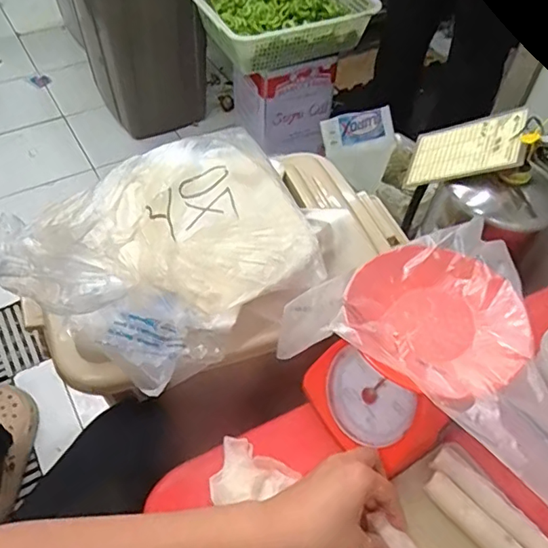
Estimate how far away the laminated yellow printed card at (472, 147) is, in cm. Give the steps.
Edges: (403, 181), (526, 150)
Real size ~ 18.4 cm
Apparent size = sqrt((526 - 403)**2 + (181 - 150)**2) = 127 px
Focal length ~ 530 px
Depth = focal length * real size / apparent size = 530 * 18.4 / 127 = 76.8 cm
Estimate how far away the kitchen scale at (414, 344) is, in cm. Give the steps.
Edges: (329, 432), (508, 281)
Real size ~ 24.2 cm
Apparent size = sqrt((508 - 329)**2 + (432 - 281)**2) = 234 px
Depth = focal length * real size / apparent size = 530 * 24.2 / 234 = 54.8 cm
